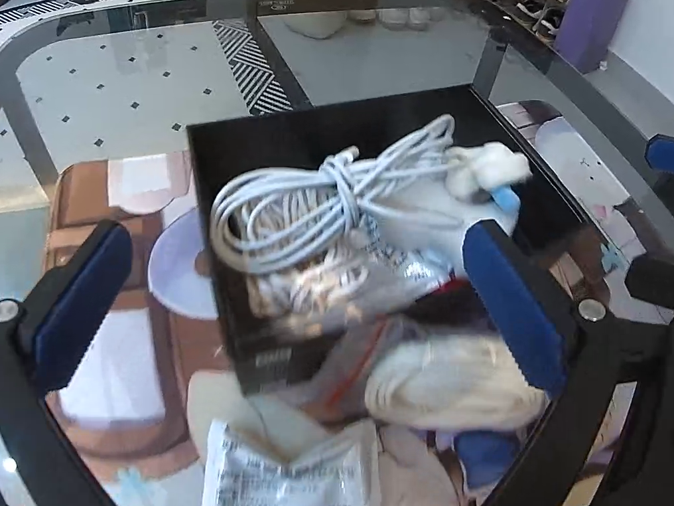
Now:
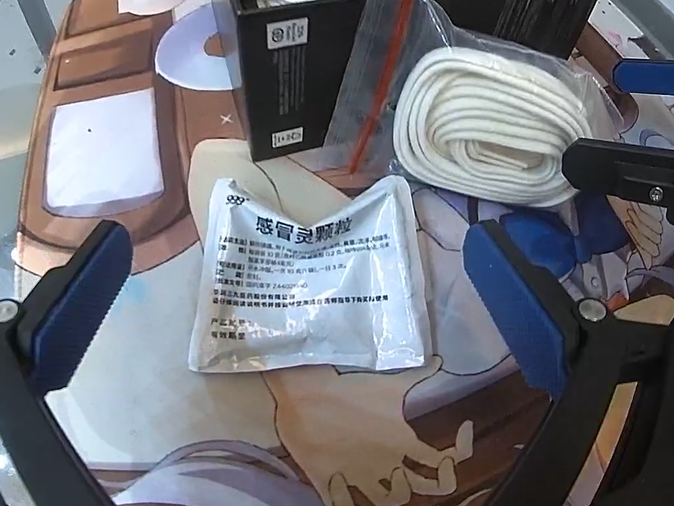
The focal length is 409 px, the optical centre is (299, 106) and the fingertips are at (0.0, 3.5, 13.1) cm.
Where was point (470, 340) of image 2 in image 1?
out of view
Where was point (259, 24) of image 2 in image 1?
[248, 355]
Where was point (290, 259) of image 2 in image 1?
[274, 483]
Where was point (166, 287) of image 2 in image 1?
[173, 491]
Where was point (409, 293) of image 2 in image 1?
out of view
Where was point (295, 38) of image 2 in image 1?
[281, 355]
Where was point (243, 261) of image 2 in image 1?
[237, 487]
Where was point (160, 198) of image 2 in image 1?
[163, 422]
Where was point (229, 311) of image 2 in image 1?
out of view
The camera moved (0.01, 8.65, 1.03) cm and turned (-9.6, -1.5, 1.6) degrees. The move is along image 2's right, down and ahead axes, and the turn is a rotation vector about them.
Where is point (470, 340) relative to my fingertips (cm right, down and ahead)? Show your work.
Match in image 1: out of view, so can't triangulate
Depth by eye ≈ 11.7 cm
Right of the camera ≈ 6.0 cm
Down from the camera ≈ 8.2 cm
From the fingertips = (right, down, depth) - fingertips = (6.0, 8.2, 11.7) - (0.0, 3.5, 13.1) = (6.0, 4.7, -1.4) cm
Between the fingers? no
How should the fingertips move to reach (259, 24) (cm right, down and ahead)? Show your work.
Match in image 1: (248, 355)
Lens distortion: too large to triangulate
Depth by eye ≈ 11.7 cm
Right of the camera = (x - centre x) × depth / focal length = (259 - 299) × 11.7 / 409 = -1.1 cm
Down from the camera = (y - centre y) × depth / focal length = (24 - 106) × 11.7 / 409 = -2.3 cm
From the fingertips = (right, down, depth) - fingertips = (-1.1, -2.3, 11.7) - (0.0, 3.5, 13.1) = (-1.1, -5.8, -1.4) cm
Between the fingers? no
